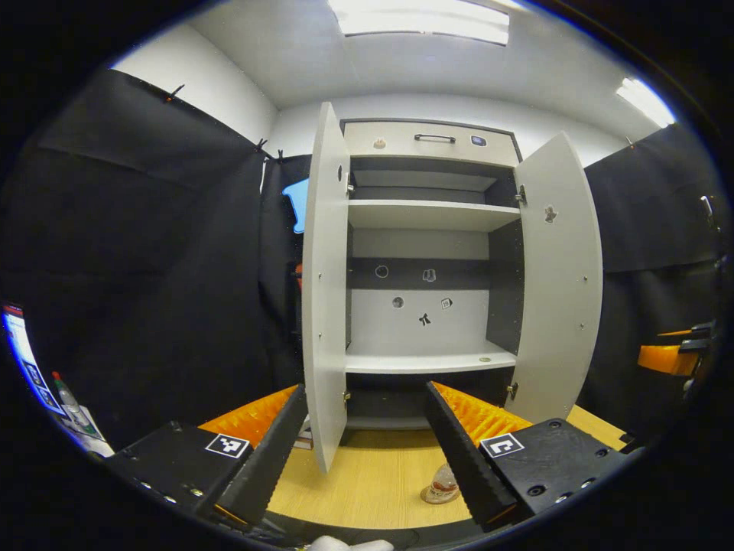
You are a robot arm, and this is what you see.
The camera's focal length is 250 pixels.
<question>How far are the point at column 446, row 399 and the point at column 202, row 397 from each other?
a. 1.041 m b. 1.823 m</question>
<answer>a. 1.041 m</answer>
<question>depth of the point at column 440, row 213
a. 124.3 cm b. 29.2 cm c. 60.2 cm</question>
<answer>c. 60.2 cm</answer>
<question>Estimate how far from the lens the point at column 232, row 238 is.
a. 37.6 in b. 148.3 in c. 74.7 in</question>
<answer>a. 37.6 in</answer>
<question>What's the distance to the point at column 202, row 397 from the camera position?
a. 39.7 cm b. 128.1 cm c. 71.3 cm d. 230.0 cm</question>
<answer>c. 71.3 cm</answer>
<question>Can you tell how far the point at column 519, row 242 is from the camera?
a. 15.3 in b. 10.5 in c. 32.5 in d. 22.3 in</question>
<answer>d. 22.3 in</answer>
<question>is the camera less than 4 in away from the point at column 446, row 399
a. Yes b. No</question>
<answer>b. No</answer>
